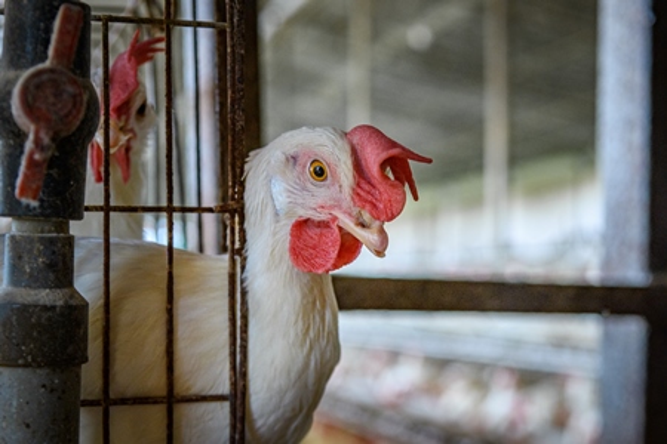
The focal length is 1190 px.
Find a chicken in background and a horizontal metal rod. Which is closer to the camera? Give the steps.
Chicken in background: at (122, 144), depth ≈ 84.7 cm
Horizontal metal rod: at (166, 209), depth ≈ 58.0 cm
Depths: 58.0 < 84.7
Closer: horizontal metal rod
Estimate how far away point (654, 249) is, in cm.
93.4
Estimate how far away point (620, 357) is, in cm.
95.7
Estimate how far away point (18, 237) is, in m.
0.506
